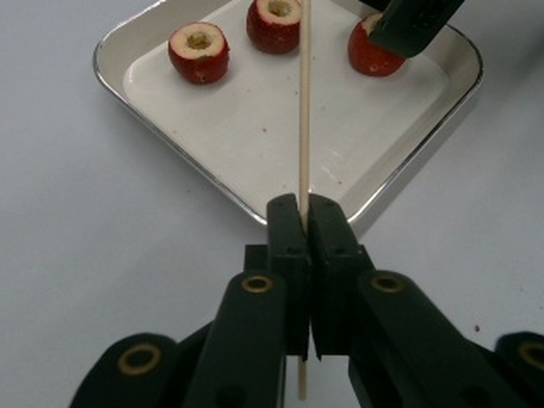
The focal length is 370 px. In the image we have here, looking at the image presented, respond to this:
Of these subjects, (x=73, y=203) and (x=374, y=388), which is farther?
(x=73, y=203)

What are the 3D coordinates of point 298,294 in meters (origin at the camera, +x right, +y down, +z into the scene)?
(0.006, 0.019, 0.078)

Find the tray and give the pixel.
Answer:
[182, 145]

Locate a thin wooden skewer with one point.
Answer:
(305, 102)

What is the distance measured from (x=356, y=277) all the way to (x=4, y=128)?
0.603ft

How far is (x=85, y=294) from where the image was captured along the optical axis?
0.140 m

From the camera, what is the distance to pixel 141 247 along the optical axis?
0.150 m

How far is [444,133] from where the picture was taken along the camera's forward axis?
18.5cm

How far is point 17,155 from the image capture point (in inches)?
6.56

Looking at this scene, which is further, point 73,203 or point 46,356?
point 73,203

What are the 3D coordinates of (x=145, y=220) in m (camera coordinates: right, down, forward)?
(-0.054, 0.007, 0.155)

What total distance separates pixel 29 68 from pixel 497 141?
244 mm

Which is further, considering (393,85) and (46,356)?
(393,85)

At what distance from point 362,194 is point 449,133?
0.062 m

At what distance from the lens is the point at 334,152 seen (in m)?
0.174

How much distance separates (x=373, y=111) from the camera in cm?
18.6

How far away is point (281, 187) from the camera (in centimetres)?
16.3

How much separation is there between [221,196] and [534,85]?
0.181 meters

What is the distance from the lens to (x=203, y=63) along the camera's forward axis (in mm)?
174
